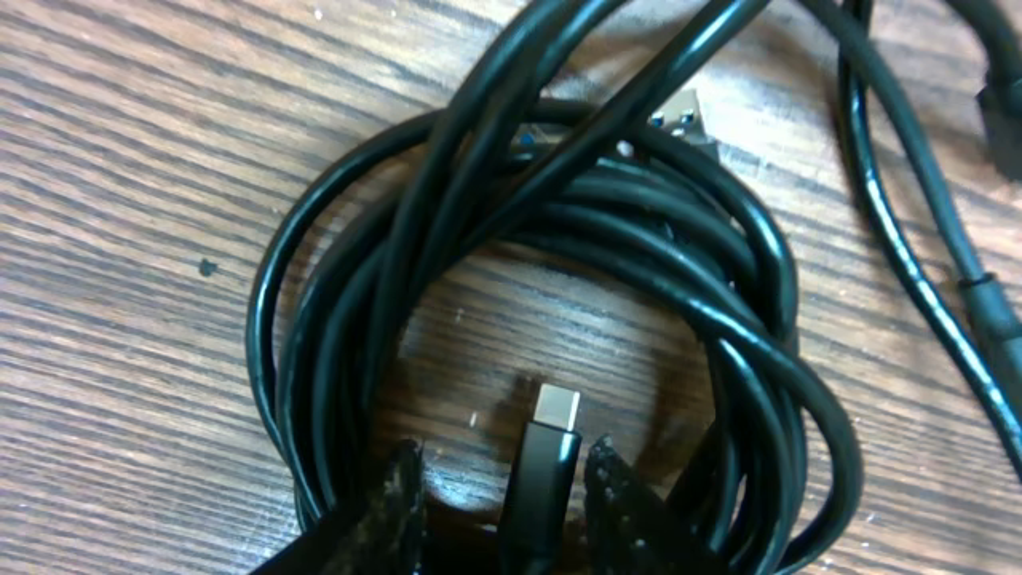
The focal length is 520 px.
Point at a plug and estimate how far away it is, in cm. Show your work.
Pixel: (530, 529)
Opposite edges: (512, 475), (570, 487)
Span in the image = √((570 - 512)² + (487 - 475)²) = 59 px
True span ≈ 1.1 cm
Depth = focal length · true span / span in the image = 520 · 1.1 / 59 = 9.7 cm
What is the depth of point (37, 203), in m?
0.102
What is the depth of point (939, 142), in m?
0.110
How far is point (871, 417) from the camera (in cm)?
11.6
